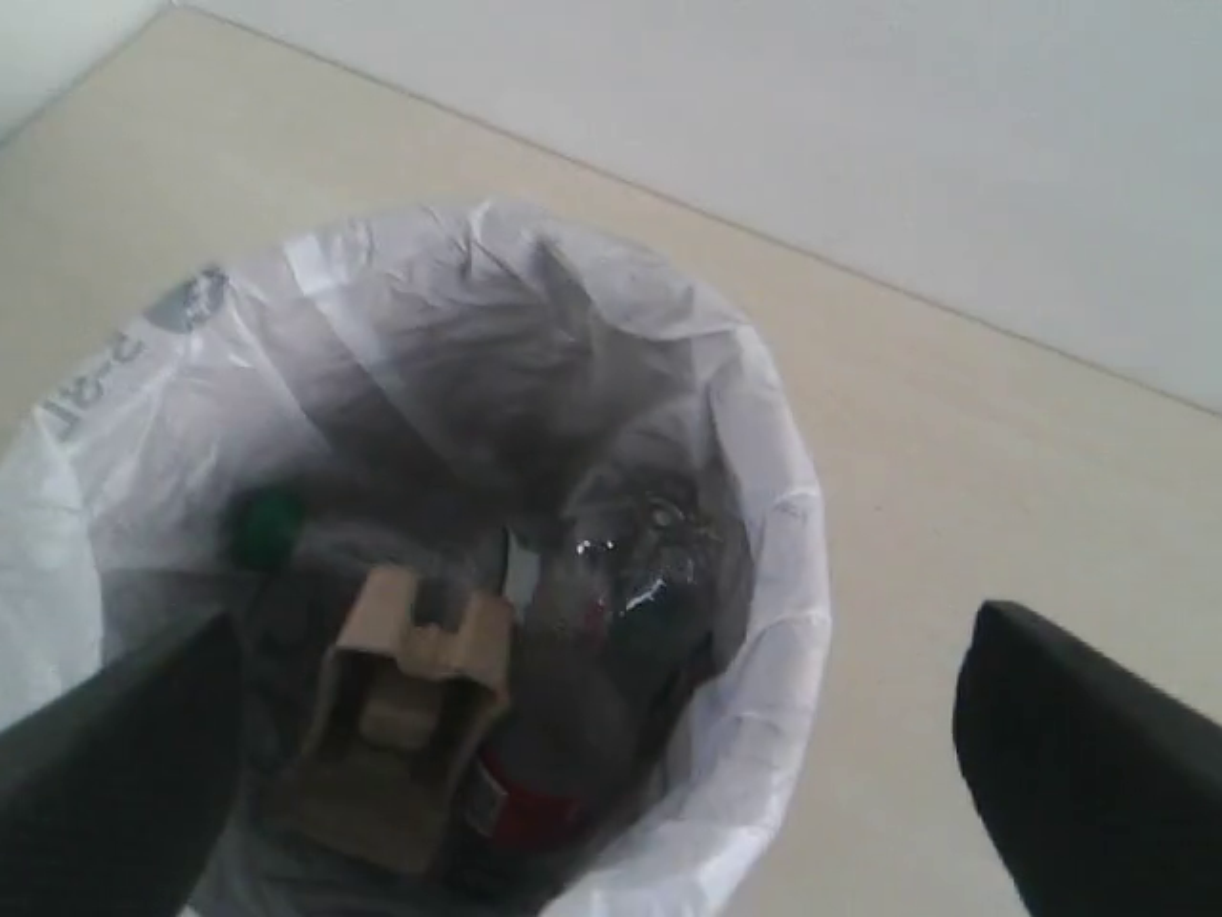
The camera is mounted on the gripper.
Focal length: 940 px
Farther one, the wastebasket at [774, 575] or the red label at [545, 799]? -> red label
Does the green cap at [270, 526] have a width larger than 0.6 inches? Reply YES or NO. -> YES.
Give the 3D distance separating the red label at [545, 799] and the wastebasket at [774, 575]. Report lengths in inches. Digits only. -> 6.3
